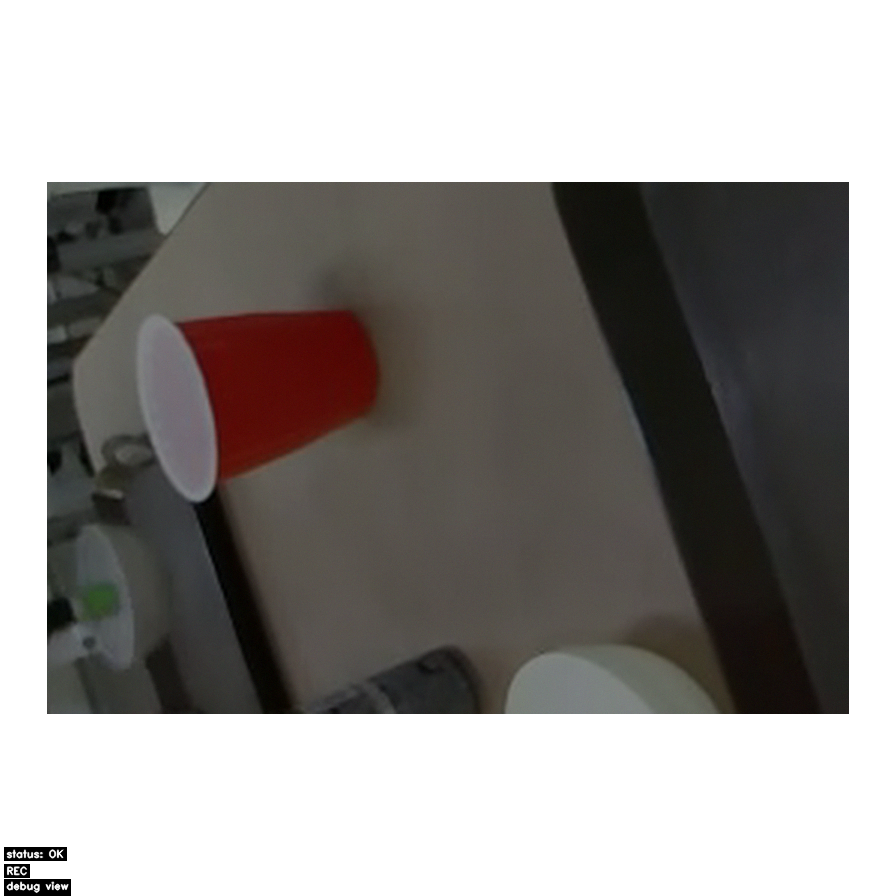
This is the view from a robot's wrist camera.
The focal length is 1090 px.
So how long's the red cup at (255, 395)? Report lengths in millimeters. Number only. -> 130
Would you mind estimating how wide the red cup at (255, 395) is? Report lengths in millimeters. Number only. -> 79
